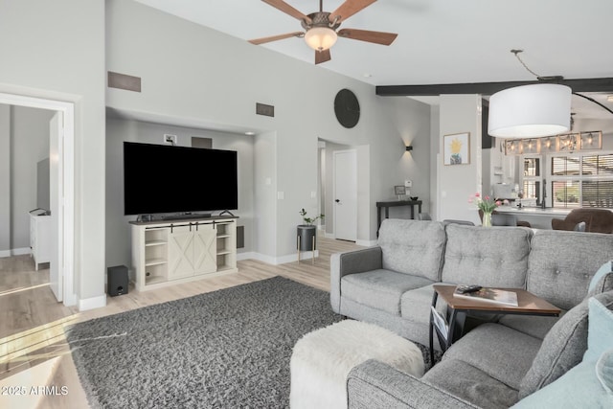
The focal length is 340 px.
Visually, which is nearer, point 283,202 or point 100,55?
point 100,55

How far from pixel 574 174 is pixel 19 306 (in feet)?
35.5

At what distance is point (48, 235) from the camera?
4.86 meters

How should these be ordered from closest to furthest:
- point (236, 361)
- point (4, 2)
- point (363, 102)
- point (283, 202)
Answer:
point (236, 361)
point (4, 2)
point (283, 202)
point (363, 102)

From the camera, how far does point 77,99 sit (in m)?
3.35

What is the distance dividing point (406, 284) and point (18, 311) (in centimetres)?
369

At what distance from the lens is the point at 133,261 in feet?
14.2

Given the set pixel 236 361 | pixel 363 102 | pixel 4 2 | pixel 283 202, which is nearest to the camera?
pixel 236 361

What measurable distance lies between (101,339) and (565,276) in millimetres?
3398

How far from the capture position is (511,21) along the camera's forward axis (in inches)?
140

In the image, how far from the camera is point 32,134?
240 inches

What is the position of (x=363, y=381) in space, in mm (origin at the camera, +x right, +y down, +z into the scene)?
(176, 548, 1043)

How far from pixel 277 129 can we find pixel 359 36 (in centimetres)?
228

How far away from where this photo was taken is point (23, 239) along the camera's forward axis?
19.8 ft

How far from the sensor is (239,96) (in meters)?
4.79

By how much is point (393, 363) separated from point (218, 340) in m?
1.65

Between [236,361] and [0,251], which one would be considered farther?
[0,251]

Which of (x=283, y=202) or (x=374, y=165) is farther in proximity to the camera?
(x=374, y=165)

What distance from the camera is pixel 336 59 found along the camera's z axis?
211 inches

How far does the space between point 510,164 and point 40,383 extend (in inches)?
361

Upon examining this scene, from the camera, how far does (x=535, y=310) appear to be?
5.48 ft

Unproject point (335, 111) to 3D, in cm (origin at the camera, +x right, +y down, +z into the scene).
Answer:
(54, -171, 620)

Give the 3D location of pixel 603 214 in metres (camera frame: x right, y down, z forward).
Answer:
(3.82, 0.12, 4.34)
